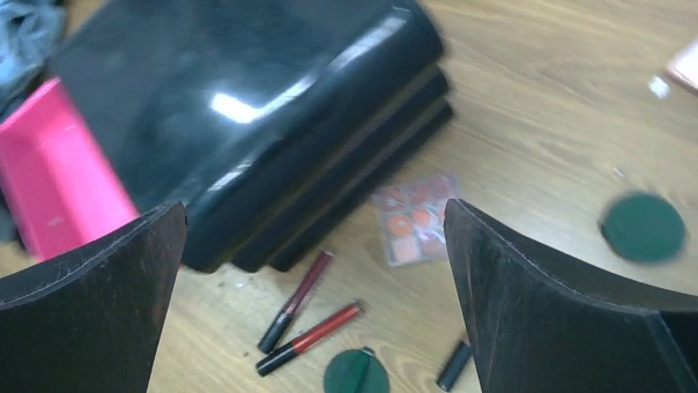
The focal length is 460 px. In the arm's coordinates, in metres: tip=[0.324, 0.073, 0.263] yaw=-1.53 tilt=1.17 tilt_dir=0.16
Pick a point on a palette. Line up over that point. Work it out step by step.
Palette: pixel (411, 208)
Where the gripper would land: (408, 253)
Offset right in the picture: about 0.007 m
Offset up in the picture: about 0.037 m
Picture right, in the arm's axes = (cos(yaw), sin(yaw)) = (cos(-1.53), sin(-1.53)) = (0.041, -0.999)
Picture up, in the arm's axes = (-sin(yaw), cos(yaw)) = (0.999, 0.041)
Move = offset right * picture right + offset up * picture up = 0.007 * (0.041, -0.999) + 0.037 * (0.999, 0.041) = (0.037, -0.005) m
New position = tip + move = (0.324, 0.073) + (0.037, -0.005) = (0.361, 0.068) m
Length of the move = sqrt(0.037^2 + (-0.005)^2) = 0.037 m
Already lined up (within 0.02 m)? 0.037 >= 0.02, so no
